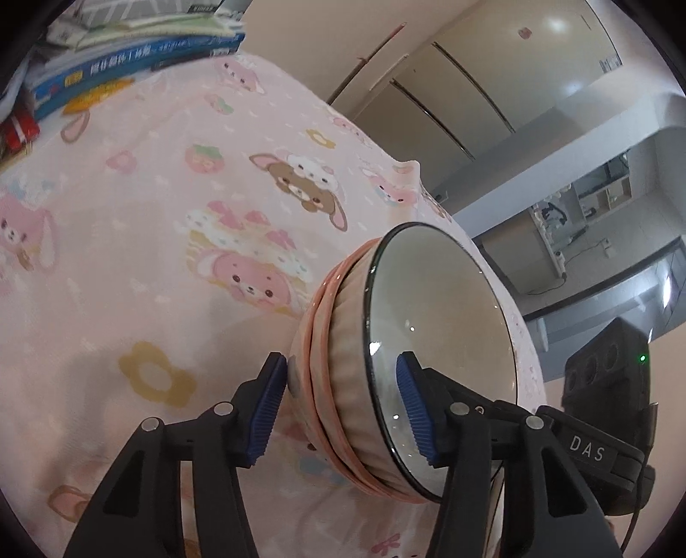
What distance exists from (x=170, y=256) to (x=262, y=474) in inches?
4.78

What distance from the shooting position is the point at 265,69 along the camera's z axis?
0.23m

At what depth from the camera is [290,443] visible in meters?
0.12

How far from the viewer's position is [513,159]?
3.575 ft

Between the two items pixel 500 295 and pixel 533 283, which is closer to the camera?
pixel 500 295

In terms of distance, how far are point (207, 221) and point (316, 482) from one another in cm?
16.3

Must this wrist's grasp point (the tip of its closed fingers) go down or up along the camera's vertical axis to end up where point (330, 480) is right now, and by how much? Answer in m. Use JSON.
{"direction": "down", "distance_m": 0.075}

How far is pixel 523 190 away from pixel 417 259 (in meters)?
1.43

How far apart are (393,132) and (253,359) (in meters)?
1.13

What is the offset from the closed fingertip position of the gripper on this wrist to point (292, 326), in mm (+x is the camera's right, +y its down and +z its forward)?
(-28, -13, 18)

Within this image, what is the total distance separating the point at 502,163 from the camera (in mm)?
1157

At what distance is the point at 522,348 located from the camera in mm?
424

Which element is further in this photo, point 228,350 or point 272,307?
point 272,307

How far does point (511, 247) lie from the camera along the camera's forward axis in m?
1.43

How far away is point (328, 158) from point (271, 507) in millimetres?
281

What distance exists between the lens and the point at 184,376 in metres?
0.10

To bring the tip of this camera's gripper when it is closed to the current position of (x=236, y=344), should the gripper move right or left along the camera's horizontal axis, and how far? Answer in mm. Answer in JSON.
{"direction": "left", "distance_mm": 54}

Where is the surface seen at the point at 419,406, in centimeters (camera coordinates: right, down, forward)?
(2.7, 4.1, 8.3)

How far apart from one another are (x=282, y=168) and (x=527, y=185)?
141.7 cm

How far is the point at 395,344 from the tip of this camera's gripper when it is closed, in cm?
2.9

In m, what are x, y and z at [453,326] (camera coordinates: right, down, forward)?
(0.065, 0.022, 0.143)

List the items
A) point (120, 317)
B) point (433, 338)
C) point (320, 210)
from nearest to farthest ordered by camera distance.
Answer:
point (120, 317), point (433, 338), point (320, 210)

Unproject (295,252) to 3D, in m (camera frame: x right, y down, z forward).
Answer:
(-0.031, -0.024, 0.171)

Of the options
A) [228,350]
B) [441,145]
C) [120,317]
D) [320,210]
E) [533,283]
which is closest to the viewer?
[120,317]

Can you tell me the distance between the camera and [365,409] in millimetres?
66

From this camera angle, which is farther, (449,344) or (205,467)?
(449,344)

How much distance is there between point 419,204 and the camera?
1.081ft
